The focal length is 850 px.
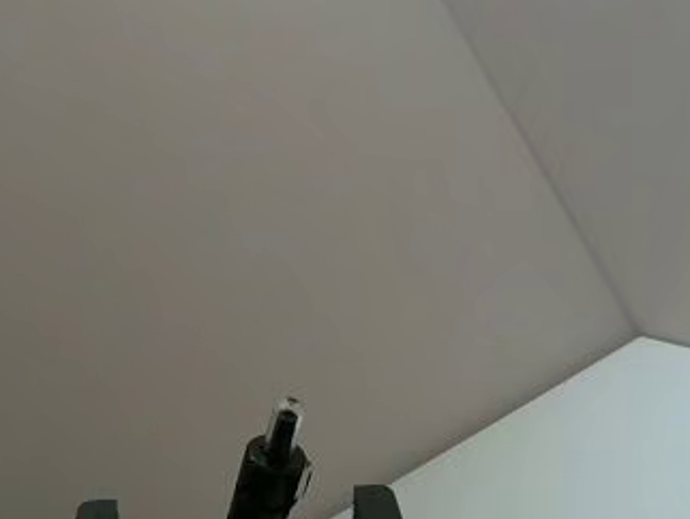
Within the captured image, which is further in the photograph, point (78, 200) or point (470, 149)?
point (470, 149)

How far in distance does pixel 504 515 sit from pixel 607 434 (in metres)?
0.10

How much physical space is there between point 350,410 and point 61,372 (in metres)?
0.26

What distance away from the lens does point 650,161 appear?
614mm

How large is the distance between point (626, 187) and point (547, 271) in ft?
0.49

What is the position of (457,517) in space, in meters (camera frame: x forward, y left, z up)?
(0.654, -0.083, -0.196)

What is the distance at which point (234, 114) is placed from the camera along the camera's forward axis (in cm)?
73.8

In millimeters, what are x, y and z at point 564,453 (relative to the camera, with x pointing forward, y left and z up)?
(662, -162, -146)

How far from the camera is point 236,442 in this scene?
0.74m

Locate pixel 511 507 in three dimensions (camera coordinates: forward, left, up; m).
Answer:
(0.627, -0.117, -0.179)

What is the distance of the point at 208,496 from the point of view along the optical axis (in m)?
0.73

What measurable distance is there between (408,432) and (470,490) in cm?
9.7

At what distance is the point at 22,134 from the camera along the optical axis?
697mm

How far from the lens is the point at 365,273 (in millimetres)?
762

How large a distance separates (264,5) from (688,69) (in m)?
0.37

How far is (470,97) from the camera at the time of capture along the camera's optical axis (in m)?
0.78

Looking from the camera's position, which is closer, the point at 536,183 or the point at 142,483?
the point at 142,483

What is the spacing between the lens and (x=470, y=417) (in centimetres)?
78.2

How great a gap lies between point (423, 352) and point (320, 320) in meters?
0.10

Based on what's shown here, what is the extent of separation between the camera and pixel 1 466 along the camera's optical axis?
2.266ft

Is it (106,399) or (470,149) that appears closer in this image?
(106,399)
